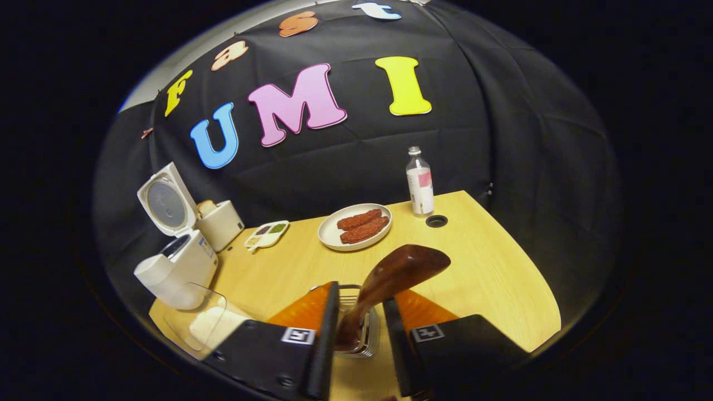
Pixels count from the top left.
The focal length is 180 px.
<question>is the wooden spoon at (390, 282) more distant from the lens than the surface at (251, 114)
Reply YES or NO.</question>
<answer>NO.</answer>
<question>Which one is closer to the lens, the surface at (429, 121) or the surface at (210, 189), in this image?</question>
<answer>The surface at (429, 121).</answer>
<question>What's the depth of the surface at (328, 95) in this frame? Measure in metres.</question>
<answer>About 0.540 m.</answer>
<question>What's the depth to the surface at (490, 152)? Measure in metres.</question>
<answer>About 0.589 m.</answer>
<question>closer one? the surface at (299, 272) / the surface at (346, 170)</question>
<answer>The surface at (299, 272).</answer>
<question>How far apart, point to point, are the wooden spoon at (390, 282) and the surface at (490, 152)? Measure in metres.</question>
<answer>About 0.805 m.</answer>
